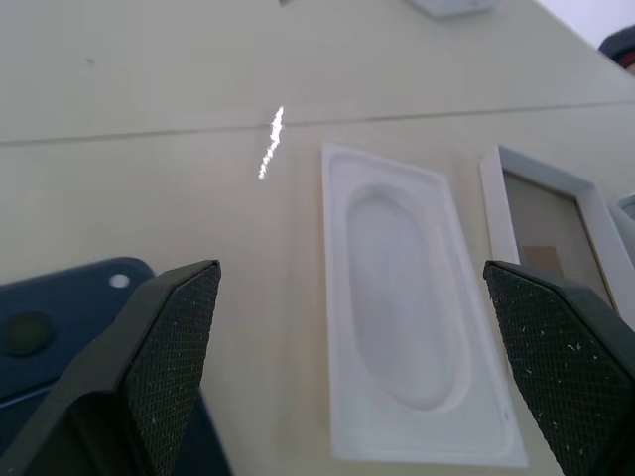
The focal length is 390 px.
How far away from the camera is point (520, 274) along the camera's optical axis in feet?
0.287

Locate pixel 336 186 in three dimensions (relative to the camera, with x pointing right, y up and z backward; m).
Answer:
(0.012, 0.033, -0.242)

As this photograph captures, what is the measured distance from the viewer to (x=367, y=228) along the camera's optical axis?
0.750 ft

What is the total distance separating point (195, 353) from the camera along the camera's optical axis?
0.276ft

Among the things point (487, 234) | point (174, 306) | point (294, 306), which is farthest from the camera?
point (487, 234)

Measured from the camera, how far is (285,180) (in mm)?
231

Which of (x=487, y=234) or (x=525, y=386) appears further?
(x=487, y=234)

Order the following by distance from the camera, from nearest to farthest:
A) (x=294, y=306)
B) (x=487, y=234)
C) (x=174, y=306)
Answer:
1. (x=174, y=306)
2. (x=294, y=306)
3. (x=487, y=234)

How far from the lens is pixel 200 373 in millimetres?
88

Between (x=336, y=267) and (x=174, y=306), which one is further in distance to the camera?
(x=336, y=267)

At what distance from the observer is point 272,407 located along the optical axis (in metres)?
0.150

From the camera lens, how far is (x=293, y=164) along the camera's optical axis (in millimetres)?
242

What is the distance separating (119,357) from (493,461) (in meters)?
0.171

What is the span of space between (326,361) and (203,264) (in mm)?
93

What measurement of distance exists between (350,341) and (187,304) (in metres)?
0.114

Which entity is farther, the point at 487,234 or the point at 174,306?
the point at 487,234

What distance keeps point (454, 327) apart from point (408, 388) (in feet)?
0.158

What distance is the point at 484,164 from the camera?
306 millimetres

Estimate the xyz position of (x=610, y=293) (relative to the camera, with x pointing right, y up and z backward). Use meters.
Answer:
(0.205, -0.037, -0.271)

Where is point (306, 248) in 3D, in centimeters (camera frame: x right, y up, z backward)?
(-0.6, -0.4, -20.5)

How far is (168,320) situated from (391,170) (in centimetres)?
22.2

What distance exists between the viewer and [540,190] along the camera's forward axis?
0.316 metres
